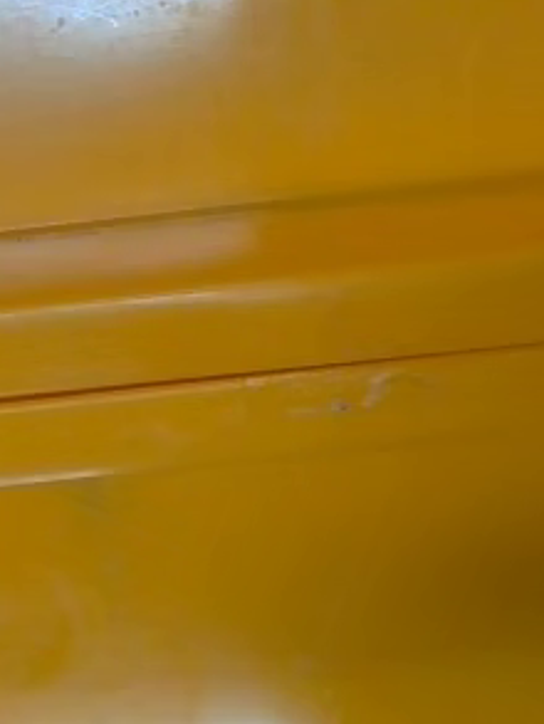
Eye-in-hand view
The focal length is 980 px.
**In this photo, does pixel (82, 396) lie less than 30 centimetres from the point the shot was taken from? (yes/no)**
yes

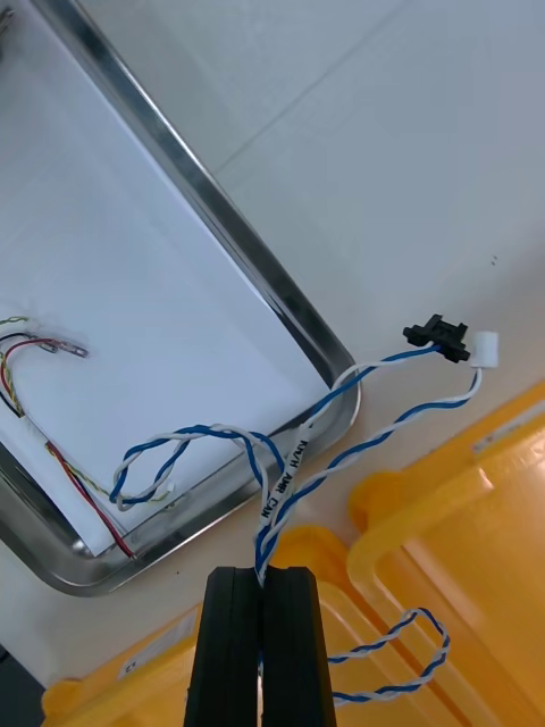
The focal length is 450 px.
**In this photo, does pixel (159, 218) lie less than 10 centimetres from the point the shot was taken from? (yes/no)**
no

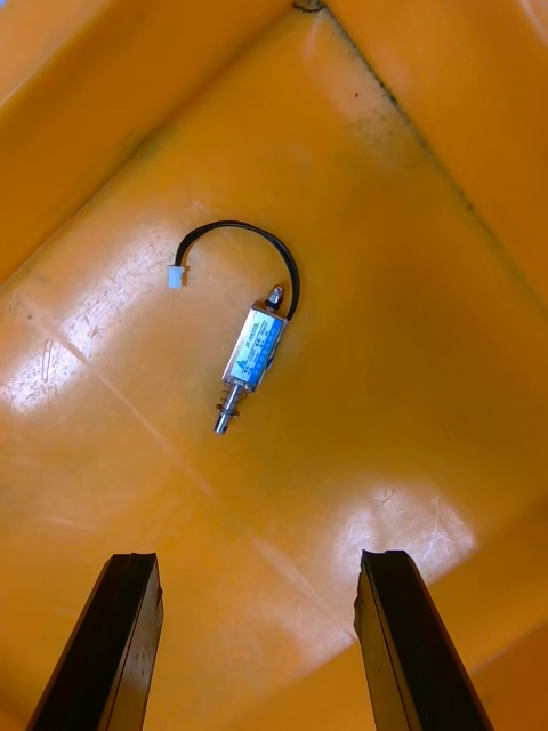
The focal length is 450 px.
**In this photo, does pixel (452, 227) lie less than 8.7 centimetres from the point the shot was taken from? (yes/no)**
no

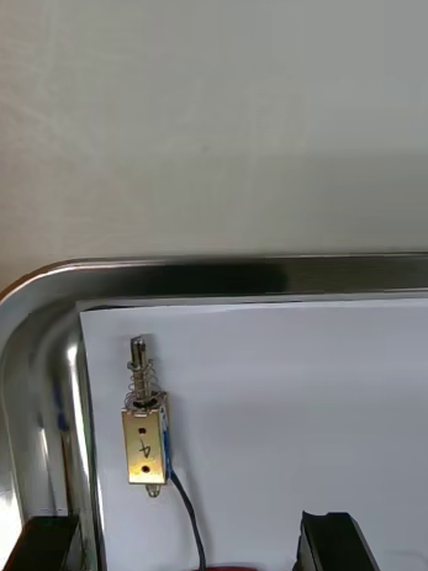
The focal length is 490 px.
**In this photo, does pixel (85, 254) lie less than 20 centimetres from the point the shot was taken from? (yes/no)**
yes

